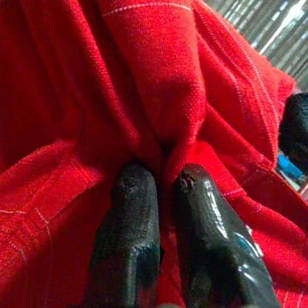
Q: Assess if the red shirt at (30, 129) is at a larger distance from the camera than pixel (80, 93). True or false?
A: True.
Q: At what distance from the camera does pixel (146, 228) appear? (in centimetres) Roughly is fine.
A: 6
Q: How far do you reckon the red shirt at (30, 129) is from pixel (196, 87)? (in centimetres) Roughly is fine.
A: 7
Q: Calculate the distance from pixel (146, 228) to pixel (1, 78). (in centimetres) Roughly is fine.
A: 9
Q: How distant is pixel (80, 93) from pixel (103, 226)? (in centimetres) Roughly is fine.
A: 4
Q: distance camera pixel (1, 78)
(in centimetres) Roughly is fine.
A: 10
Q: How far off is pixel (103, 226) from whoever took this picture? (in centimetres) Roughly is fine.
A: 7
Q: Estimate how far from the lens pixel (196, 87) is. (in centimetres) Roughly is fine.
A: 8
